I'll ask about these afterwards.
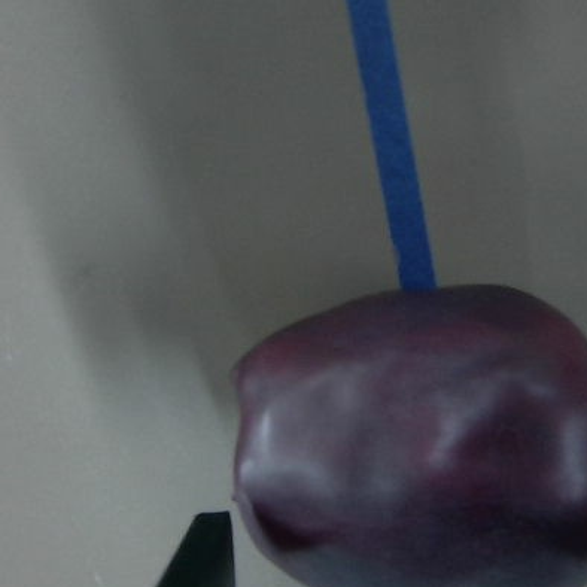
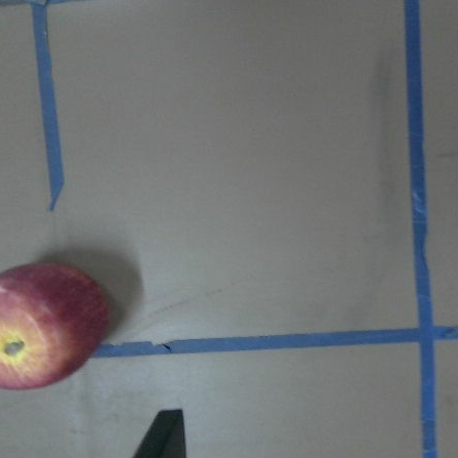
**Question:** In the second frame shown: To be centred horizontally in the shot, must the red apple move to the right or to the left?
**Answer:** right

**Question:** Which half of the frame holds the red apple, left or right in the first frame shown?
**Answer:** right

